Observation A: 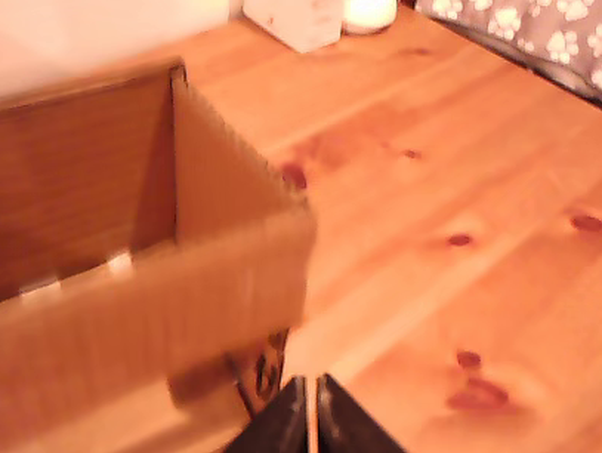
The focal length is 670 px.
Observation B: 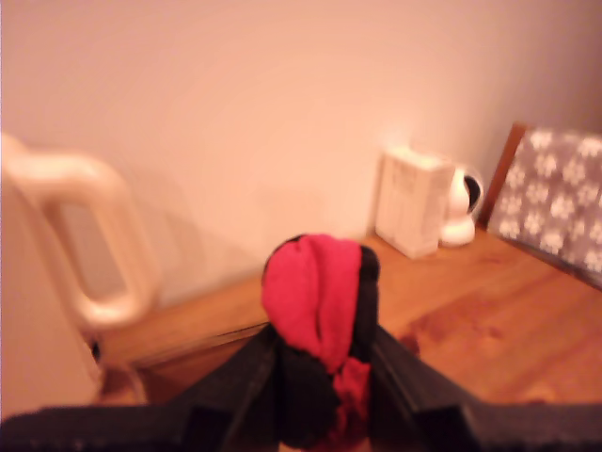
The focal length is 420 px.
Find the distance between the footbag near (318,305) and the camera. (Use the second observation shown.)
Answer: About 9.8 cm
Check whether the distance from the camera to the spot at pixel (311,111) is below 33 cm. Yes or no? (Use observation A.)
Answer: No
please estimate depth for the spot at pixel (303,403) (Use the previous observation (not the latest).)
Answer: About 11.4 cm
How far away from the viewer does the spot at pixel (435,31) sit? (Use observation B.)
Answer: About 57.0 cm
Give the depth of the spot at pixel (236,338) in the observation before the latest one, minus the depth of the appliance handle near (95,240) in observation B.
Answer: -10.3 cm
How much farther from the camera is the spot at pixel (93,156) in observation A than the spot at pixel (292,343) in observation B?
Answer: 20.4 cm
